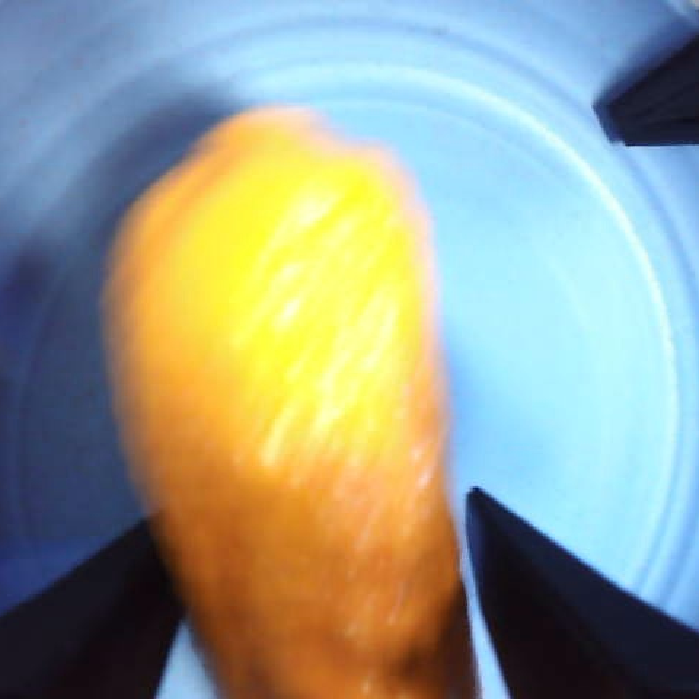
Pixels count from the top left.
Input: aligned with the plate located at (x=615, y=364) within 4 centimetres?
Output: no
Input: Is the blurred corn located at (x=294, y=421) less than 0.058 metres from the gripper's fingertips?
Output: yes
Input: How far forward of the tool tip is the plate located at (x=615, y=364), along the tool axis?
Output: roughly 4.9 centimetres
